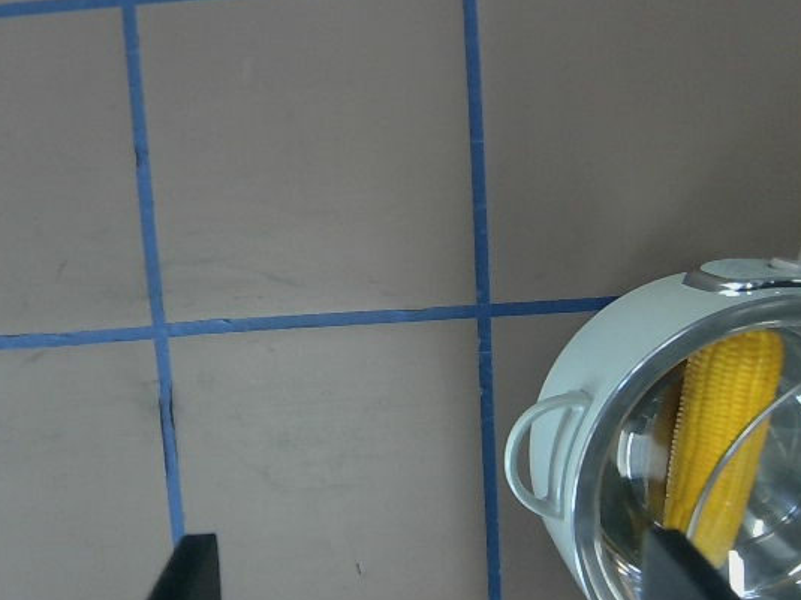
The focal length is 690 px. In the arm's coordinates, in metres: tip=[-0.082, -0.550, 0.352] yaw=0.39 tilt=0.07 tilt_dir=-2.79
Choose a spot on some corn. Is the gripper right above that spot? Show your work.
Corn: pixel (731, 379)
Going straight down, the gripper lands at: (422, 327)
Offset right in the picture ≈ 0.184 m
Offset up in the picture ≈ -0.018 m
Picture right, in the arm's axes = (cos(yaw), sin(yaw)) = (cos(0.39), sin(0.39)) = (0.925, 0.380)
Picture up, in the arm's axes = (-sin(yaw), cos(yaw)) = (-0.380, 0.925)
Move = offset right × picture right + offset up × picture up = 0.184 × (0.925, 0.380) + (-0.018) × (-0.380, 0.925) = (0.177, 0.053) m
Target = tip + move = (-0.082, -0.550) + (0.177, 0.053) = (0.095, -0.497) m
Length of the move = √(0.177² + 0.053²) = 0.185 m
Lined up (within 0.02 m)? 0.185 ≥ 0.02, so no
